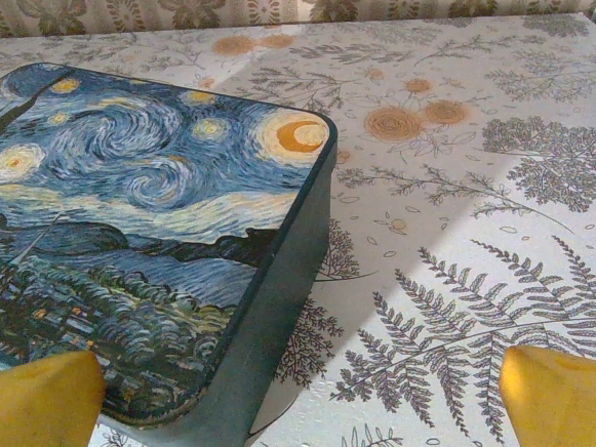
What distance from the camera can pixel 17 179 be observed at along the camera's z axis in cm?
14.7

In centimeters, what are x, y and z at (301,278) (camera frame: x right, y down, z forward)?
(0.1, 2.3, 16.6)

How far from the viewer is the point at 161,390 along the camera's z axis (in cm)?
9.6

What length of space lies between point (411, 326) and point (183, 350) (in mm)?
116

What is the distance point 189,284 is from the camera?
0.376 feet

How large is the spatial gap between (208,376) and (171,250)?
4.2 cm

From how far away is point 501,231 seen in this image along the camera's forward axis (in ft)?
0.713

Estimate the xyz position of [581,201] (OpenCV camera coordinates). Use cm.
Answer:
(16.3, -1.3, 22.9)

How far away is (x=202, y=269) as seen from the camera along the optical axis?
0.386ft

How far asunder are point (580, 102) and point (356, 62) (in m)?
0.174

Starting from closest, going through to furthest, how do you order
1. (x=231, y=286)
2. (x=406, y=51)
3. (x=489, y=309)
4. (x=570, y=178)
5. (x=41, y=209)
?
(x=231, y=286), (x=41, y=209), (x=489, y=309), (x=570, y=178), (x=406, y=51)

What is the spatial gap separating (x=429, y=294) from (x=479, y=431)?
6.1 centimetres

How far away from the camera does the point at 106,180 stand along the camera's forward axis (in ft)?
0.473

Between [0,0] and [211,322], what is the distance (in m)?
0.468

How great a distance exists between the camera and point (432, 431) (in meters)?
0.155

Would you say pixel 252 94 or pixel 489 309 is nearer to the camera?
pixel 489 309

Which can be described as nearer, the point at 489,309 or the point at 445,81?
the point at 489,309

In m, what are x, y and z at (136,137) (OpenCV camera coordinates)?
(-0.065, -0.034, 0.160)

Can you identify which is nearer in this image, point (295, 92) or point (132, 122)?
point (132, 122)

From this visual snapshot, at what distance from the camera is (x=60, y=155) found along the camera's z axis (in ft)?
0.509

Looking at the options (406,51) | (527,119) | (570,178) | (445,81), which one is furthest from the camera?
(406,51)

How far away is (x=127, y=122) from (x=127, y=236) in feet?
0.210

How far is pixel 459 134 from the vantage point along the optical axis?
273mm
